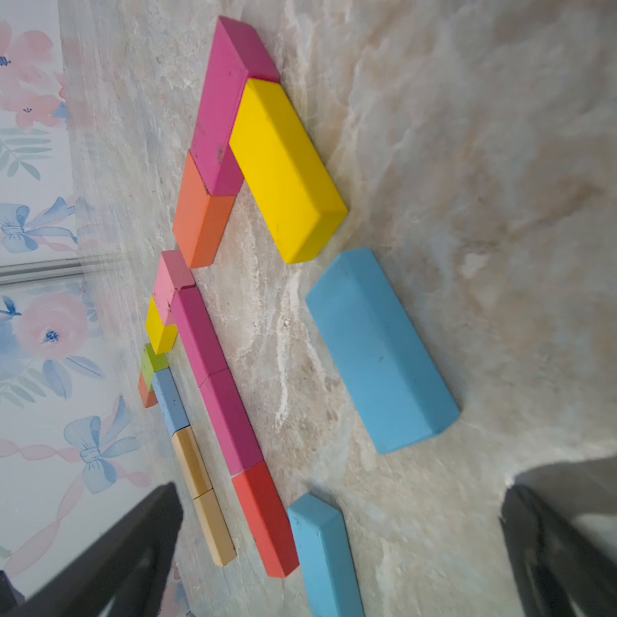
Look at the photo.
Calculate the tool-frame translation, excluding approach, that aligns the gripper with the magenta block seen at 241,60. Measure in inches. left 1.6 inches; up 4.2 inches
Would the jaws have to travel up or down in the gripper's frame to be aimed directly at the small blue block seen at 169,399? down
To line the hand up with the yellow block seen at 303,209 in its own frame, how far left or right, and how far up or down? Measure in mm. left 17 millimeters; up 64 millimeters
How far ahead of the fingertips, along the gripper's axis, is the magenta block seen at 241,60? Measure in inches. 3.5 inches
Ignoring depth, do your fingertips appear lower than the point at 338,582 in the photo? no
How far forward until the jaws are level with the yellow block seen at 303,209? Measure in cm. 5.6 centimeters
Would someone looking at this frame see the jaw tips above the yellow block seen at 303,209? no
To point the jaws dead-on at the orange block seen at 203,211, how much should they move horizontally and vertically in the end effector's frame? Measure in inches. left 3.0 inches; up 2.0 inches
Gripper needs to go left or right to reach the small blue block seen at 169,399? left
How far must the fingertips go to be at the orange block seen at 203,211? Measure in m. 0.149 meters
